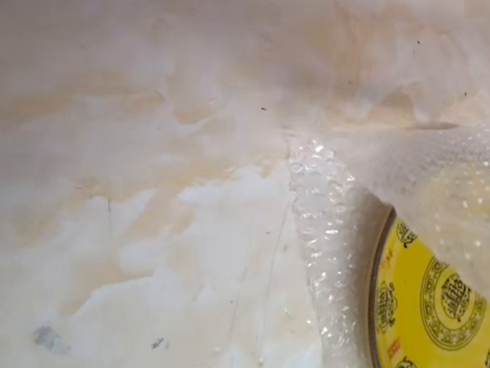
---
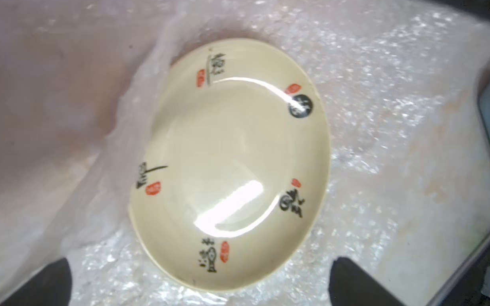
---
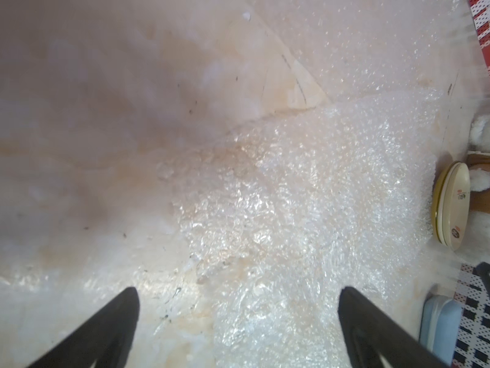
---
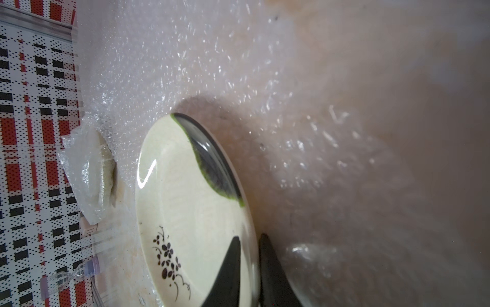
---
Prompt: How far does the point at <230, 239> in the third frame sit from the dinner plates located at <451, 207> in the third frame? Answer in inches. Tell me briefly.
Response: About 18.2 in, straight-line.

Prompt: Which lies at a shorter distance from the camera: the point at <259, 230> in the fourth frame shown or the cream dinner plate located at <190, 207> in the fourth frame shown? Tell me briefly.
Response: The point at <259, 230> in the fourth frame shown is nearer the lens.

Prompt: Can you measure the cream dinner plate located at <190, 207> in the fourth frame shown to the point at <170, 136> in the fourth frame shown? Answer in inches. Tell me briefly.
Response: Somewhere around 2.2 in.

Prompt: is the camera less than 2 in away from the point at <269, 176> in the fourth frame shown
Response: No.

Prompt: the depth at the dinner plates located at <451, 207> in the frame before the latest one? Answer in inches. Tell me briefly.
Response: Roughly 15.8 in from the viewpoint.

